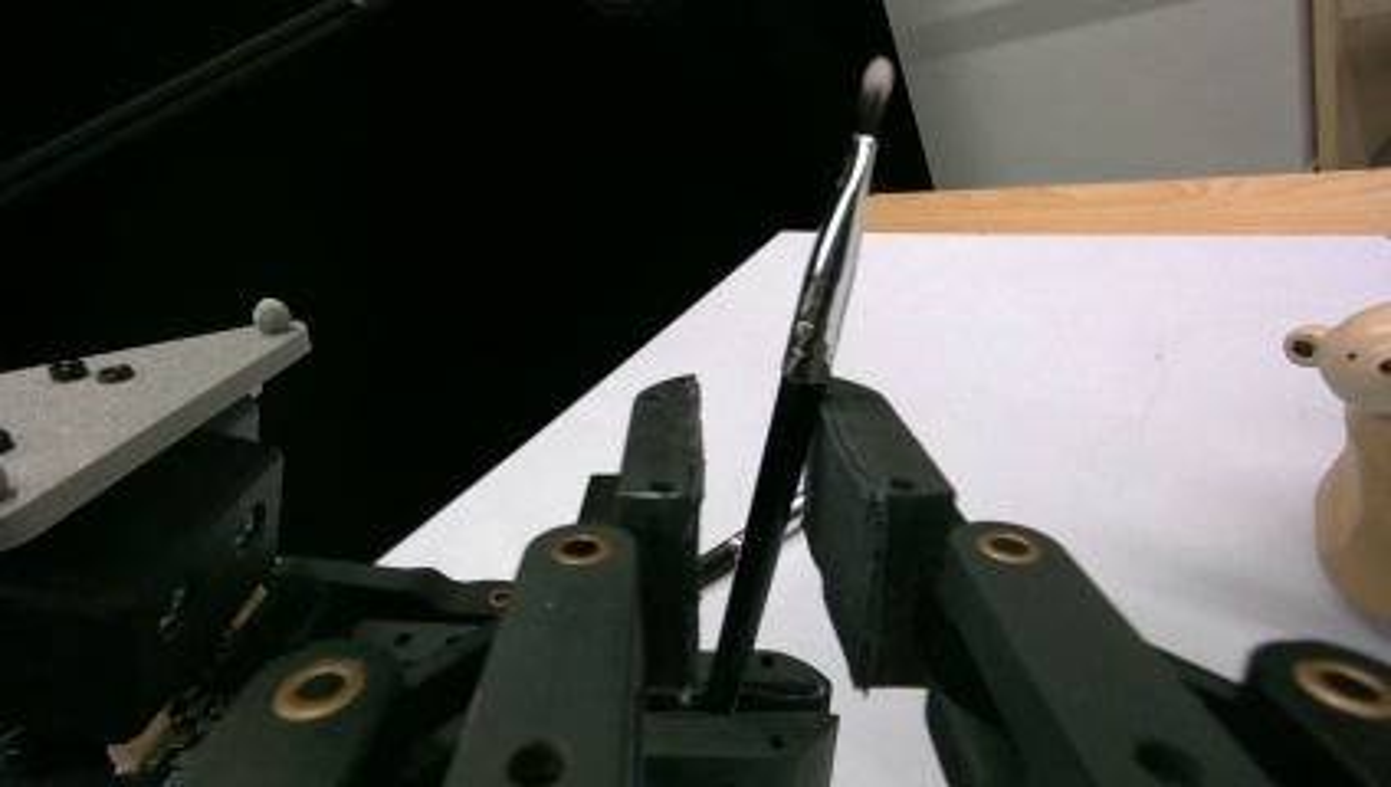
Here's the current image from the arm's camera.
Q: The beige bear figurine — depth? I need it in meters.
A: 0.158m.
